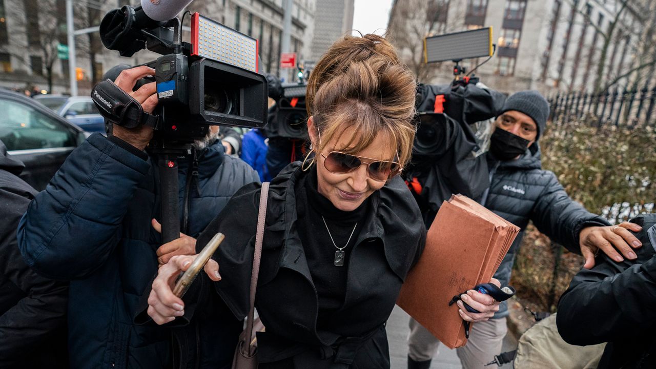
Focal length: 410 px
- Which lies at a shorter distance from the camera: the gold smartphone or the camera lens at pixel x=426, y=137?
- the gold smartphone
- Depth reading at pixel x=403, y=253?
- approx. 37.5 inches
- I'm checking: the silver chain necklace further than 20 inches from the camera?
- yes
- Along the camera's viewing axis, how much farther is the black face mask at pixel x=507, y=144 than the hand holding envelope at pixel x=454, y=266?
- approx. 16.5 inches
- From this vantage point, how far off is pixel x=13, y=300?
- approx. 38.9 inches
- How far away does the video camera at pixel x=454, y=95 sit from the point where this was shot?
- approx. 53.7 inches
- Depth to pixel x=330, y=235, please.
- approx. 36.6 inches
